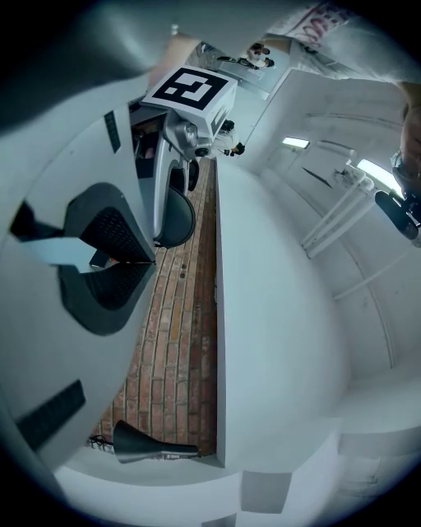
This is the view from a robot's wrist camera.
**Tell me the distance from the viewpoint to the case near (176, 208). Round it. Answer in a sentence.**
The distance from the camera to the case near (176, 208) is 13 cm.

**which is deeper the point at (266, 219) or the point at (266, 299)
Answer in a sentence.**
Of the pair the point at (266, 219) and the point at (266, 299), the one farther out is the point at (266, 219).

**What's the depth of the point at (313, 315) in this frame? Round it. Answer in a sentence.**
From where the picture was taken, the point at (313, 315) is about 93 cm away.

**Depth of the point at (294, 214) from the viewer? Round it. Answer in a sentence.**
Relative to the camera, the point at (294, 214) sits at a depth of 222 cm.

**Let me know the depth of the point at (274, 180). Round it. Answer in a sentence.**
Measured from the camera, the point at (274, 180) is 292 cm away.

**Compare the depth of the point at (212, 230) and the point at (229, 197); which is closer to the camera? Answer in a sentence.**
Between the point at (212, 230) and the point at (229, 197), the lens is nearest to the point at (212, 230).

